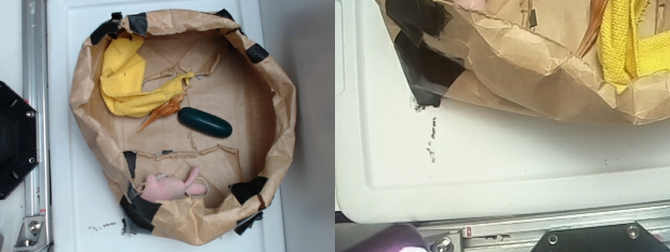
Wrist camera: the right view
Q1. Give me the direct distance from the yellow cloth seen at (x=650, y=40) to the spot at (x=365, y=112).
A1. 26 cm

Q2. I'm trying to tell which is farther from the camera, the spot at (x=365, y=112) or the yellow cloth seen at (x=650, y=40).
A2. The spot at (x=365, y=112)

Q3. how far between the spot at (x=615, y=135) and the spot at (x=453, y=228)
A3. 16 cm

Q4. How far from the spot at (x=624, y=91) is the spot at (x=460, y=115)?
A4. 17 cm

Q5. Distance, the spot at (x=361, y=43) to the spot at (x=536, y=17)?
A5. 16 cm

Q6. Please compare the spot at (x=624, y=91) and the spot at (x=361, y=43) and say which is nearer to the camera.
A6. The spot at (x=624, y=91)

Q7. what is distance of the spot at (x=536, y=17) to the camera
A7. 31 cm

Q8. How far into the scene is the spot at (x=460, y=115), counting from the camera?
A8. 32 cm

